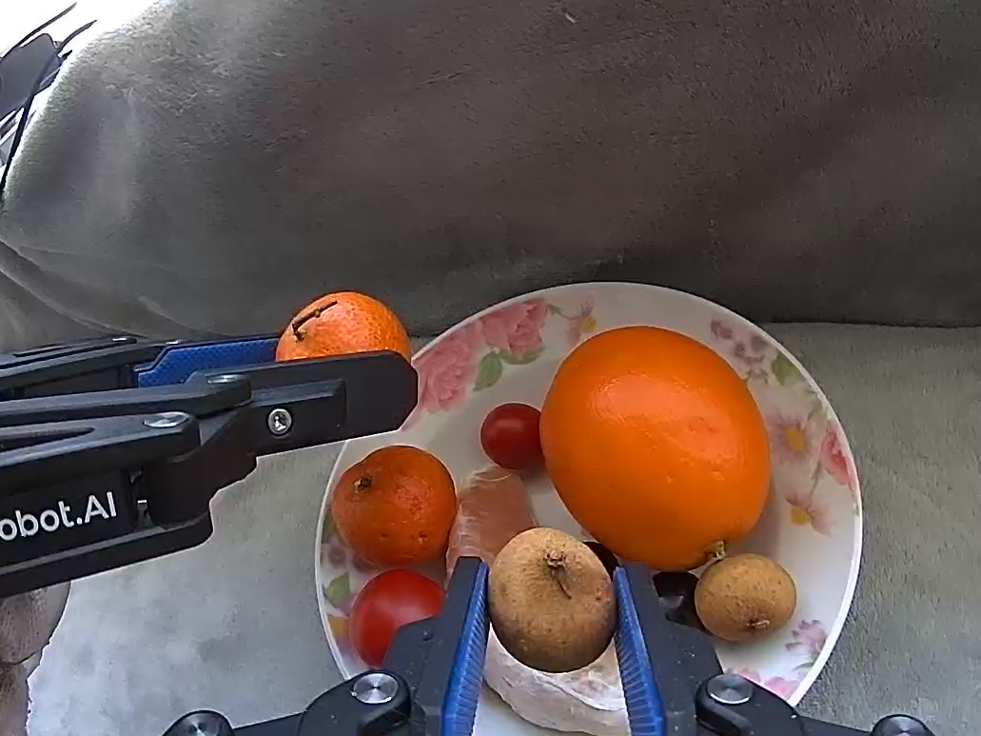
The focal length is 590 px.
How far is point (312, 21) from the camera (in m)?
0.132
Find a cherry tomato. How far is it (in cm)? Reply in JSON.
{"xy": [396, 599], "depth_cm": 16.2}
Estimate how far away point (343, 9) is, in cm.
12.9
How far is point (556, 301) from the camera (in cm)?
22.1
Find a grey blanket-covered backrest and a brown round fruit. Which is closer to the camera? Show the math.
Grey blanket-covered backrest: pixel (787, 74), depth ≈ 13.1 cm
Brown round fruit: pixel (549, 586), depth ≈ 10.6 cm
Depths: 10.6 < 13.1
Answer: brown round fruit
